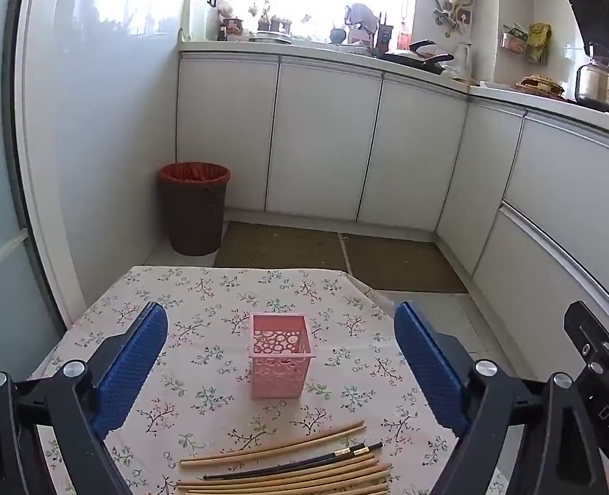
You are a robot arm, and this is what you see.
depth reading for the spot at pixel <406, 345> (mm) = 107
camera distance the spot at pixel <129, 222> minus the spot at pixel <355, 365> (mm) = 399
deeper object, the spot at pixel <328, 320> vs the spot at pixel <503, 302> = spot at pixel <503, 302>
